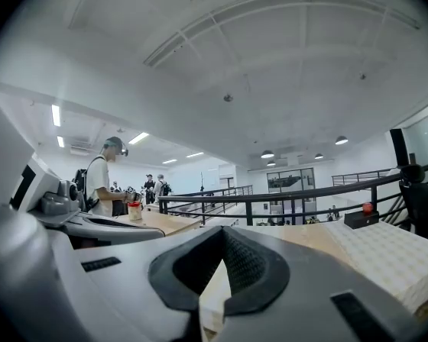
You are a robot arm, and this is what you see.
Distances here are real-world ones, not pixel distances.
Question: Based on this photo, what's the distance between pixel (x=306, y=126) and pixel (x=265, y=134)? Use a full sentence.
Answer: Between pixel (x=306, y=126) and pixel (x=265, y=134), the distance is 6.2 feet.

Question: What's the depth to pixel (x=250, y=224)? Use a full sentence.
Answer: The estimated depth of pixel (x=250, y=224) from the camera is 3.9 feet.

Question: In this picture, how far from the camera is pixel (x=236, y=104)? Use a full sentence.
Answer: The camera is separated from pixel (x=236, y=104) by 10.4 feet.

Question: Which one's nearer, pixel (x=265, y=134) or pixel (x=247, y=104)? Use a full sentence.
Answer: Looking at pixel (x=265, y=134) and pixel (x=247, y=104), what sits nearer the lens is pixel (x=247, y=104).

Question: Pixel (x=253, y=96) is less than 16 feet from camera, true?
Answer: Yes.

